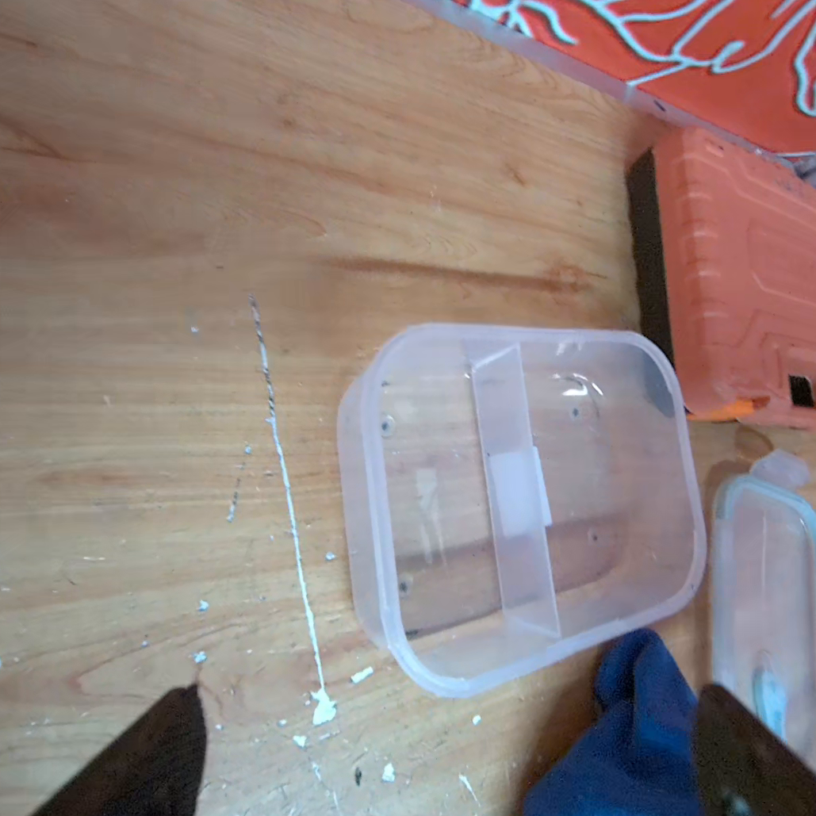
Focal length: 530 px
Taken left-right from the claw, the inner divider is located 45 millimetres right.
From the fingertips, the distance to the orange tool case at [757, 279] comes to 389 millimetres.
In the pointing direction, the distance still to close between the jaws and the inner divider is 189 millimetres.
